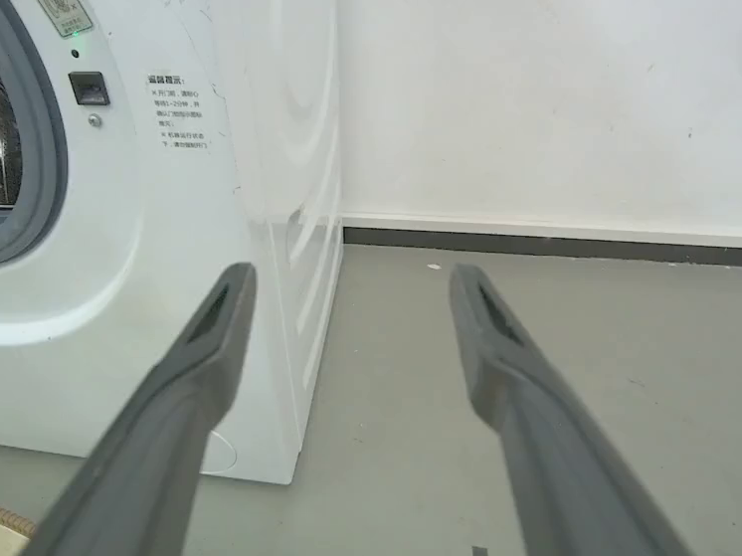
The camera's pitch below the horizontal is 41°.
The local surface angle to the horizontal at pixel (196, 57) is 86°.
